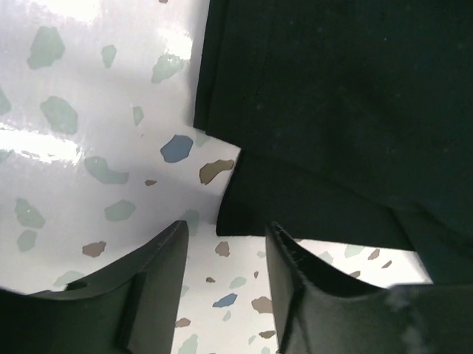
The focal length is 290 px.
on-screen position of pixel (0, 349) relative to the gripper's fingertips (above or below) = below
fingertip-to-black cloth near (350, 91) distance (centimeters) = 9.6
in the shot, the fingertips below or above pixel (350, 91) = below
